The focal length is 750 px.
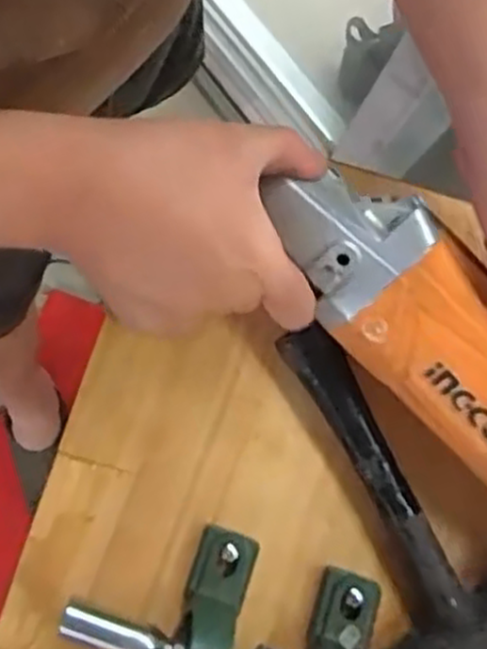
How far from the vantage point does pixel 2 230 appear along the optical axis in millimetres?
319

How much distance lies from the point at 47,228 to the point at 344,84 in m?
1.068

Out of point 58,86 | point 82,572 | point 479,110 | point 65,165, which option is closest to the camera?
point 65,165

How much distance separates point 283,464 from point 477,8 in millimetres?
273

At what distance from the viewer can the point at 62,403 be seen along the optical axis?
129.3cm

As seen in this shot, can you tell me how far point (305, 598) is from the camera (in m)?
0.454

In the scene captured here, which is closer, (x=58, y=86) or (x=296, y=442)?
(x=58, y=86)

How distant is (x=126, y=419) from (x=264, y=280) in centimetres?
14.9

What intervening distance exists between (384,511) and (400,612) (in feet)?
0.187

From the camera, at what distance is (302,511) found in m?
0.460

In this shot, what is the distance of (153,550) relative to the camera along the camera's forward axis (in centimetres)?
44.9

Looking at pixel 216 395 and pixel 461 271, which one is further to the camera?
pixel 216 395

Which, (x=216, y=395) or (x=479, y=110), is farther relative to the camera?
(x=216, y=395)

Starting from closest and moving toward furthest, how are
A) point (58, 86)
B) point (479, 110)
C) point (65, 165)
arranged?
point (65, 165)
point (479, 110)
point (58, 86)

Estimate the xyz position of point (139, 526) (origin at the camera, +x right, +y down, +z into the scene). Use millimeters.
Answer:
(-60, 112, 450)

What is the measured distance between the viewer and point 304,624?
1.483ft

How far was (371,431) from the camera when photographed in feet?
1.462

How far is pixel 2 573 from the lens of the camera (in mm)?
1249

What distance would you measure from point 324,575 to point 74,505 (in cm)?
14.7

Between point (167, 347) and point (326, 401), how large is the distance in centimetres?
9.9

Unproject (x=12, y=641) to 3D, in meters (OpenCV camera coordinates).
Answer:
(-0.128, 0.171, 0.438)

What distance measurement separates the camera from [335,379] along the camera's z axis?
44.7 centimetres

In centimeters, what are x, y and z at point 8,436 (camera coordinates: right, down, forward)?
(-40.3, 18.5, 130.7)
